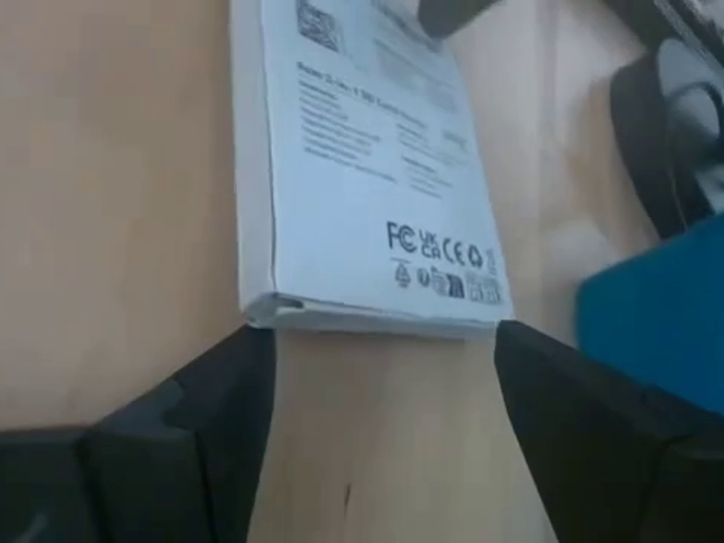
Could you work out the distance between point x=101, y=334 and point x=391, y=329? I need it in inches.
2.8in
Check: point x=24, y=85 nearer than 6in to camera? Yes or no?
yes
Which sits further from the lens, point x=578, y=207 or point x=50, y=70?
point x=578, y=207
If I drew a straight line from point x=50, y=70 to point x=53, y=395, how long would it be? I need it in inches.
2.8in
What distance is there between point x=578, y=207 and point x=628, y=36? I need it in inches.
8.0in
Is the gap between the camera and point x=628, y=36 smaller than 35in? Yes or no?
yes
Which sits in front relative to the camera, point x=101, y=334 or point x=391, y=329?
point x=101, y=334
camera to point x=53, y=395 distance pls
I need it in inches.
3.5in
